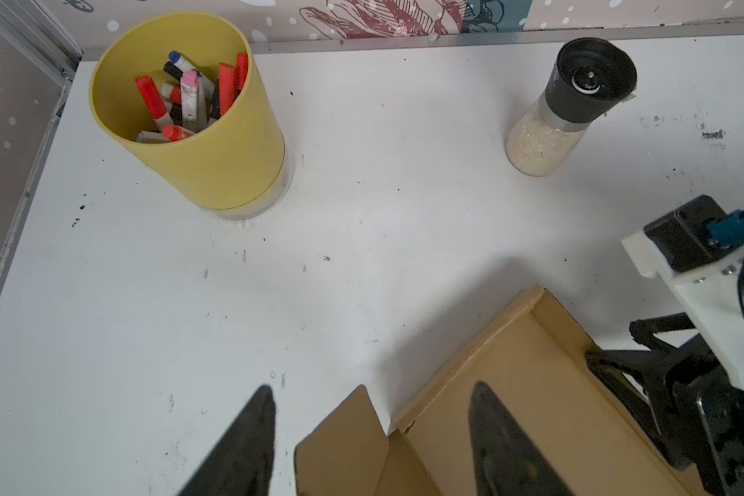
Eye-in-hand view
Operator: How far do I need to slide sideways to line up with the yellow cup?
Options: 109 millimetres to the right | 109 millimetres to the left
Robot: 109 millimetres to the left
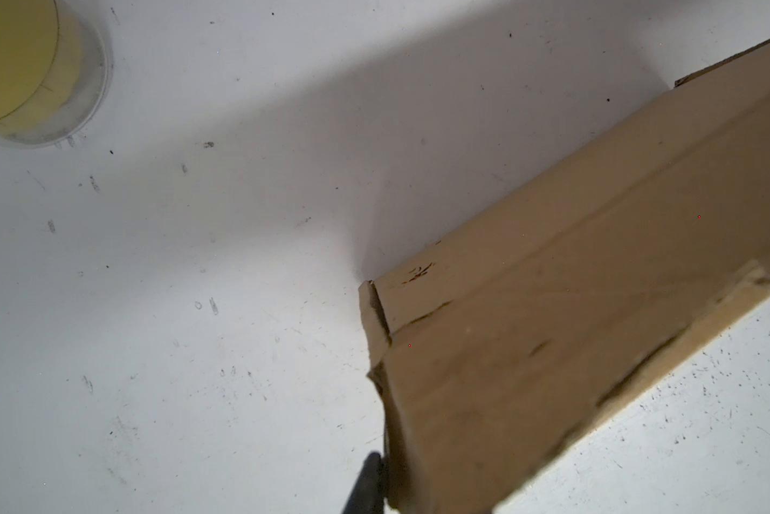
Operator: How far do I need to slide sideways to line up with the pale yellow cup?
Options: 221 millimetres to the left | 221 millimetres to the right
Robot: 221 millimetres to the left
